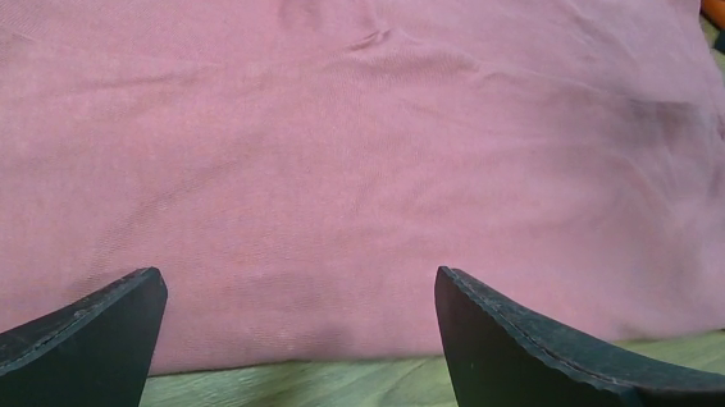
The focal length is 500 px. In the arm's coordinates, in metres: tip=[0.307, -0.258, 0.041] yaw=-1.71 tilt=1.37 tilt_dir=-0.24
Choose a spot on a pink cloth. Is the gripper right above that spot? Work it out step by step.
Pink cloth: at (293, 109)
Spot straight below the gripper: (267, 301)
Error right in the picture ≈ 0.006 m
Error up in the picture ≈ 0.080 m
Picture right, in the arm's axes = (cos(yaw), sin(yaw)) = (cos(-1.71), sin(-1.71)) = (-0.139, -0.990)
Picture up, in the arm's axes = (-sin(yaw), cos(yaw)) = (0.990, -0.139)
Move = error right · picture right + error up · picture up = 0.006 · (-0.139, -0.990) + 0.080 · (0.990, -0.139) = (0.078, -0.017) m
Target = tip + move = (0.307, -0.258) + (0.078, -0.017) = (0.385, -0.275) m
Length of the move = √(0.078² + (-0.017)²) = 0.080 m
Lined up (within 0.02 m)? 0.080 ≥ 0.02, so no
